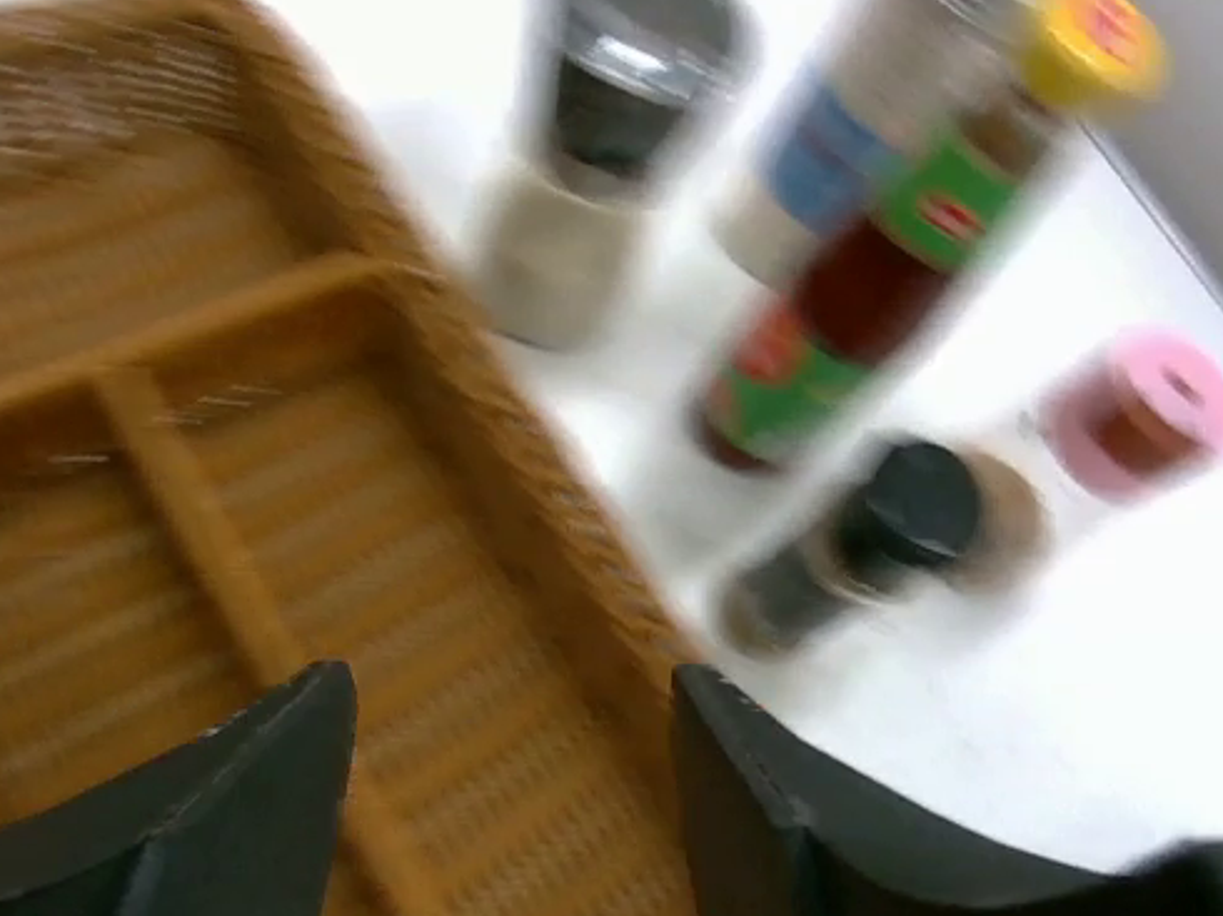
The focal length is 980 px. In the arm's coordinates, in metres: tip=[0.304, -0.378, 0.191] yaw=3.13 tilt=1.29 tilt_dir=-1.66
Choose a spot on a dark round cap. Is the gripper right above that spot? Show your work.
Dark round cap: at (909, 520)
Going straight down, the gripper lands at: (400, 819)
Offset right in the image ~ 0.126 m
Offset up in the image ~ 0.074 m
Image right, in the arm's axes = (cos(yaw), sin(yaw)) = (cos(3.13), sin(3.13)) = (-1.000, 0.012)
Image up, in the arm's axes = (-sin(yaw), cos(yaw)) = (-0.012, -1.000)
Move = offset right * image right + offset up * image up = 0.126 * (-1.000, 0.012) + 0.074 * (-0.012, -1.000) = (-0.127, -0.072) m
New position = tip + move = (0.304, -0.378) + (-0.127, -0.072) = (0.177, -0.450) m
Distance to move = sqrt((-0.127)**2 + (-0.072)**2) = 0.146 m
Lined up (within 0.02 m)? 0.146 >= 0.02, so no
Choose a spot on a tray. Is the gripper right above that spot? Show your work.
Tray: at (143, 425)
Going straight down, the gripper lands at: (400, 819)
Offset right in the image ~ -0.081 m
Offset up in the image ~ 0.102 m
Image right, in the arm's axes = (cos(yaw), sin(yaw)) = (cos(3.13), sin(3.13)) = (-1.000, 0.012)
Image up, in the arm's axes = (-sin(yaw), cos(yaw)) = (-0.012, -1.000)
Move = offset right * image right + offset up * image up = -0.081 * (-1.000, 0.012) + 0.102 * (-0.012, -1.000) = (0.080, -0.103) m
New position = tip + move = (0.304, -0.378) + (0.080, -0.103) = (0.384, -0.481) m
Distance to move = sqrt(0.080**2 + (-0.103)**2) = 0.130 m
Lined up (within 0.02 m)? 0.130 >= 0.02, so no
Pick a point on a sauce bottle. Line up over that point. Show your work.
Sauce bottle: at (869, 288)
Going straight down, the gripper lands at: (400, 819)
Offset right in the image ~ 0.120 m
Offset up in the image ~ 0.145 m
Image right, in the arm's axes = (cos(yaw), sin(yaw)) = (cos(3.13), sin(3.13)) = (-1.000, 0.012)
Image up, in the arm's axes = (-sin(yaw), cos(yaw)) = (-0.012, -1.000)
Move = offset right * image right + offset up * image up = 0.120 * (-1.000, 0.012) + 0.145 * (-0.012, -1.000) = (-0.122, -0.144) m
New position = tip + move = (0.304, -0.378) + (-0.122, -0.144) = (0.182, -0.522) m
Distance to move = sqrt((-0.122)**2 + (-0.144)**2) = 0.189 m
Lined up before the move (within 0.02 m)? 0.189 >= 0.02, so no
